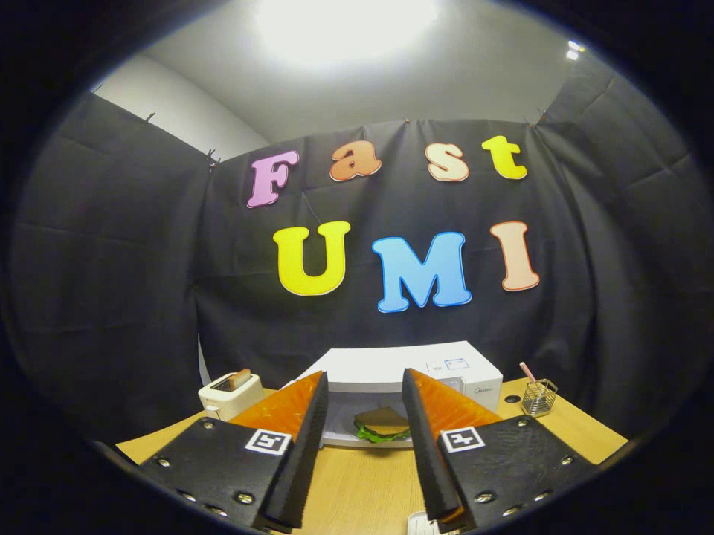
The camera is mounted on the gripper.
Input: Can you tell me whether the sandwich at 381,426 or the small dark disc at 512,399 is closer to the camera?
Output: the sandwich
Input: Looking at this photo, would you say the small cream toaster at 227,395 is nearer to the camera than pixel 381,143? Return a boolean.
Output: true
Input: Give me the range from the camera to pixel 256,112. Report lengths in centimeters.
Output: approx. 194.4 cm
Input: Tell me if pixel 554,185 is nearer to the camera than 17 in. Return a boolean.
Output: false
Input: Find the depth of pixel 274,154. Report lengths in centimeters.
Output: approx. 115.7 cm
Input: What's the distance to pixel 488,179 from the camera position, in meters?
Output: approx. 0.884 m
